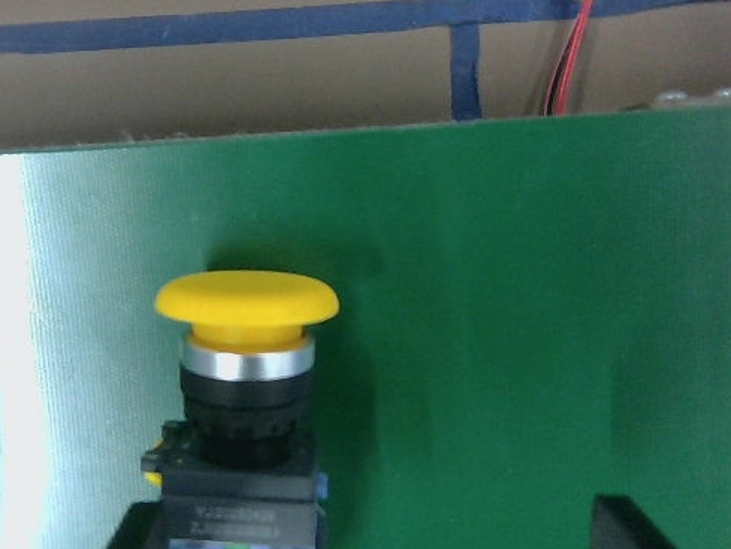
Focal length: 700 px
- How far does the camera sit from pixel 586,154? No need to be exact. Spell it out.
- seventeen centimetres
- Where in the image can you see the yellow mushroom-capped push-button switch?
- 244,353
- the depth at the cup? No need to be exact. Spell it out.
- cup not found
